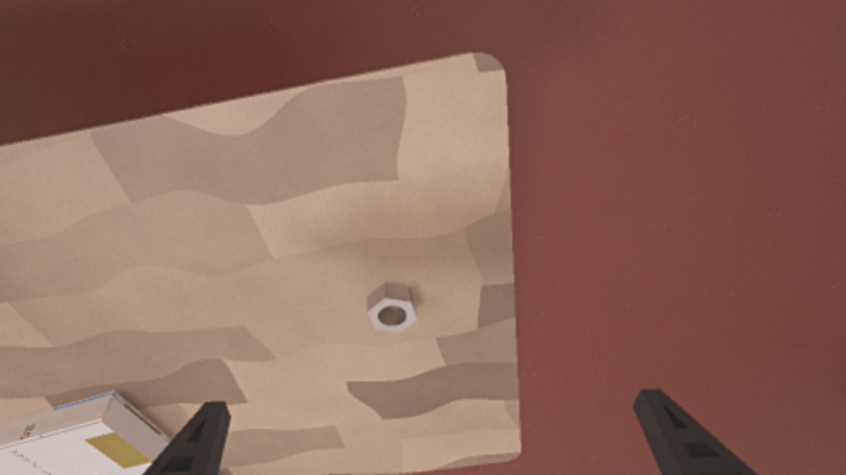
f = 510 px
Operator: How close are the fingertips to the nut, distance-wise?
Robot: 6.8 cm
Operator: what's the side-to-side gap from the fingers to pixel <2, 276>
Robot: 14.3 cm to the left
Operator: Robot, how far forward along the approach axis is pixel <2, 276> from your fingertips?
Robot: 6.2 cm
